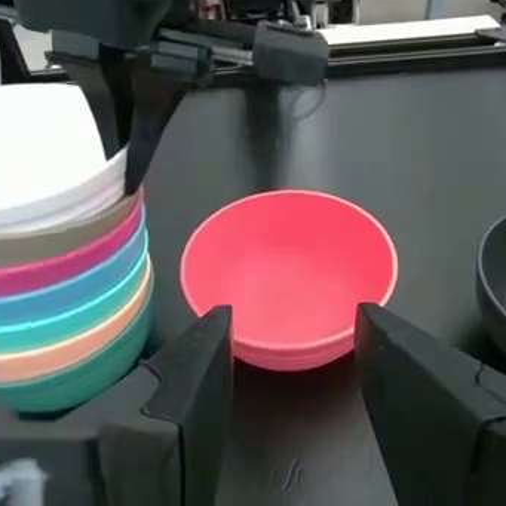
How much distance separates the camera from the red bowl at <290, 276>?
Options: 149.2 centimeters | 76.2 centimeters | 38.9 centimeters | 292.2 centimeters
38.9 centimeters

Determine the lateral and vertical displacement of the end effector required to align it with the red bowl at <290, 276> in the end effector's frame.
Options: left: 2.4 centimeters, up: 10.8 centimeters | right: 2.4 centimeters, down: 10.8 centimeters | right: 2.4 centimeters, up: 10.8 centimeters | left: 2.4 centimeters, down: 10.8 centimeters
right: 2.4 centimeters, down: 10.8 centimeters

